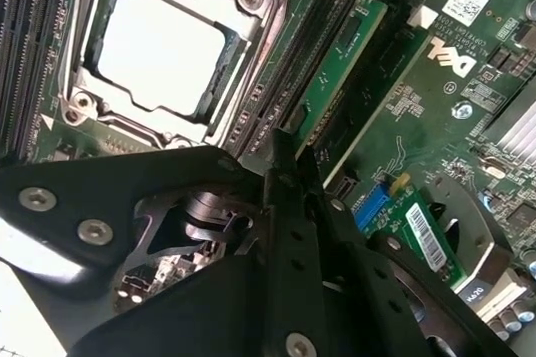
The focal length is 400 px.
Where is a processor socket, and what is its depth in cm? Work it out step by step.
Location: (176, 26)
Endpoints: (71, 24), (266, 59)
Span in pixels = √((266 - 71)² + (59 - 24)²) = 198 px
Physical span ≈ 7.9 cm
Depth = focal length × physical span / span in pixels = 400 × 7.9 / 198 = 16.0 cm
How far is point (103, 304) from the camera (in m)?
0.07
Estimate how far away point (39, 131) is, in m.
0.18
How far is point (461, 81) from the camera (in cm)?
16.1
